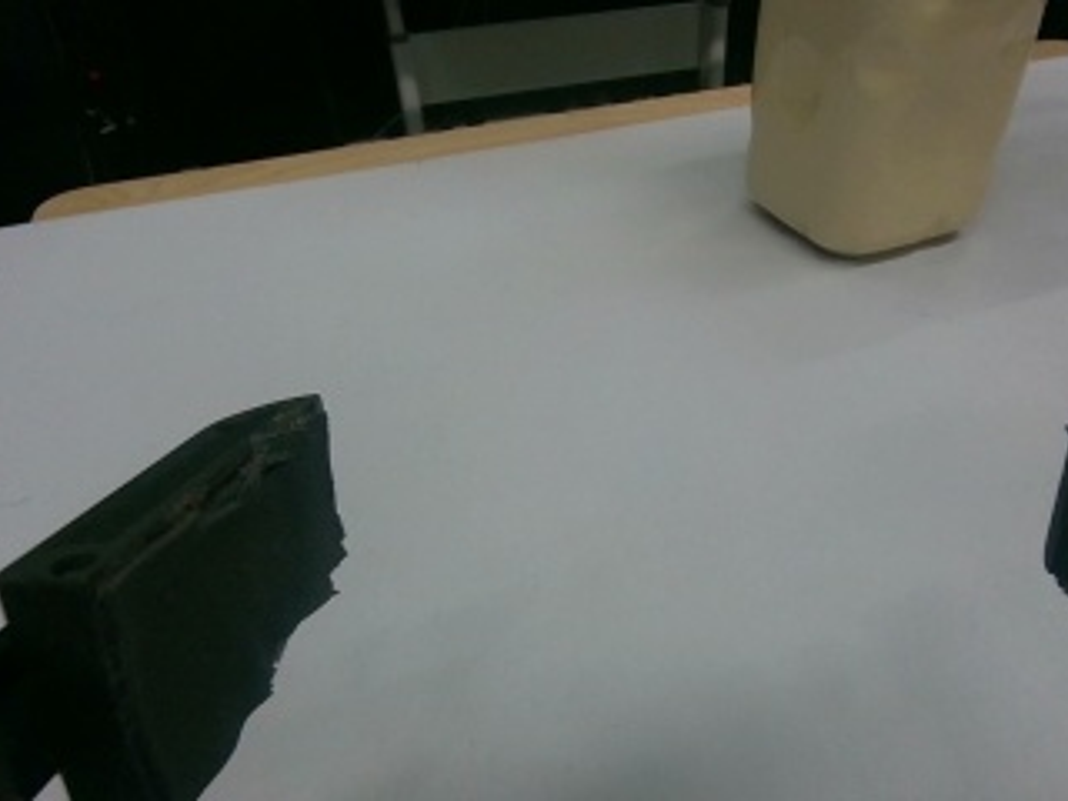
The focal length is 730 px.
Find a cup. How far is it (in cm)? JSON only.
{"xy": [886, 115], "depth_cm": 25.4}
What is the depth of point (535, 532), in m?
0.19
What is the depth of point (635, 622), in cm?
17.1
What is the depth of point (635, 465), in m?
0.21
